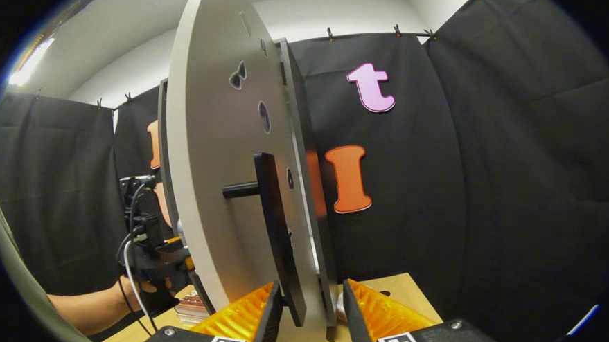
Operator: Does the spot at 294,87 sit beyond the 0.93 m mark from the camera?
1) Yes
2) No
Robot: 2
Operator: what is distance between the white cabinet door seen at 210,204 and the spot at 240,276
1) 0.060 m
2) 0.124 m
Robot: 1
Operator: Camera-to-white cabinet door seen at 210,204 range?
1) 0.348 m
2) 0.117 m
3) 0.601 m
4) 0.202 m
Robot: 2
Operator: hey which is further back, the spot at 350,205 or the spot at 177,108
1) the spot at 350,205
2) the spot at 177,108
Robot: 1
Operator: What's the depth to the spot at 240,276?
1) 0.129 m
2) 0.067 m
3) 0.478 m
4) 0.248 m
Robot: 1
Operator: If I'm looking through this camera, how far away is the spot at 250,244?
1) 0.590 m
2) 0.158 m
3) 0.305 m
4) 1.142 m
Robot: 2
